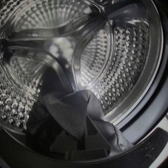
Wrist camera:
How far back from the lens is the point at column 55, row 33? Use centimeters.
13.0 cm
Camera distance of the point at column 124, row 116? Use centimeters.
11.6 cm
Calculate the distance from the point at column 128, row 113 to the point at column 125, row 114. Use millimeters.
6 mm
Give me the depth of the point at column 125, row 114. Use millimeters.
118 mm
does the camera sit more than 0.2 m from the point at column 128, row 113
no
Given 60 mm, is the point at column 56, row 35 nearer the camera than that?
no
